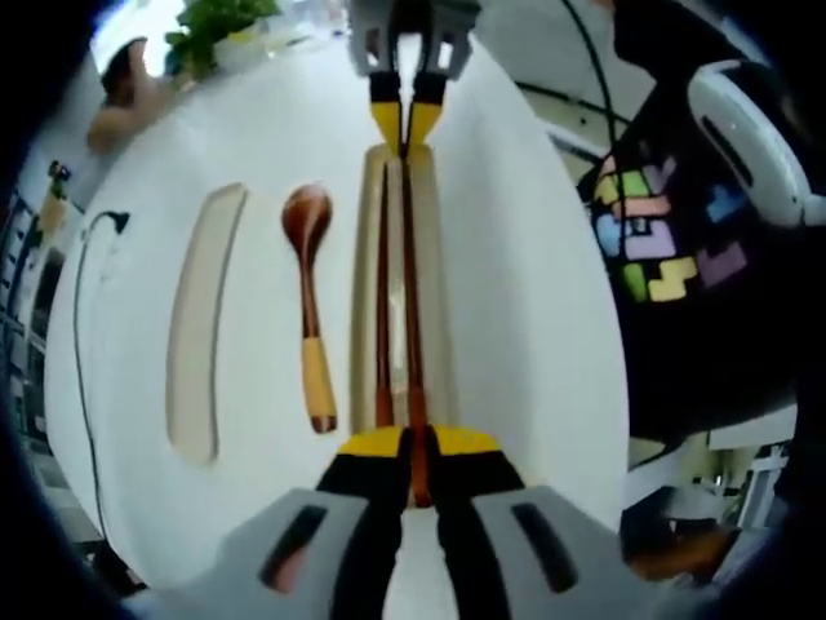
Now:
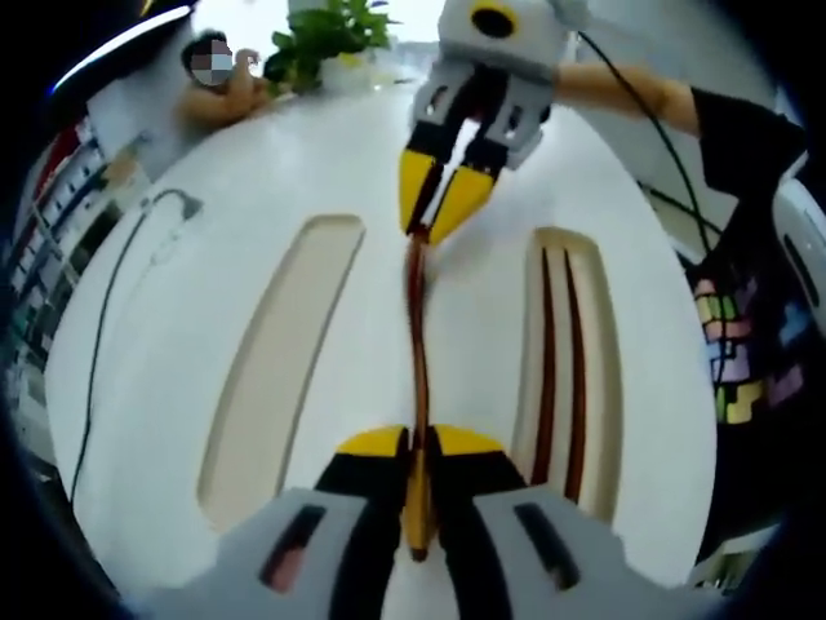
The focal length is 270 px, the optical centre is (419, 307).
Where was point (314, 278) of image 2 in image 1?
[218, 241]
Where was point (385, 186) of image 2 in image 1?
[267, 149]
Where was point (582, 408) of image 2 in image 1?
[428, 288]
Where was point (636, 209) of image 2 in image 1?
[516, 111]
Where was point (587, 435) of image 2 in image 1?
[438, 312]
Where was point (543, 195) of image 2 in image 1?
hidden
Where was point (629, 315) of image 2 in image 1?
[485, 203]
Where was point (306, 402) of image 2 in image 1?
[223, 332]
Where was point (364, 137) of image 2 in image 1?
[254, 109]
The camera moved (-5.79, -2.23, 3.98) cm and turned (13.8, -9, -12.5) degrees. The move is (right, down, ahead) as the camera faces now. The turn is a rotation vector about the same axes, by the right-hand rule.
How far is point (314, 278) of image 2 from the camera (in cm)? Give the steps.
In image 1: (218, 241)
Lens distortion: too large to triangulate
Depth ≈ 17.7 cm
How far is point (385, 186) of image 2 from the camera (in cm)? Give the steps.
In image 1: (267, 149)
Lens distortion: too large to triangulate
Depth ≈ 23.9 cm
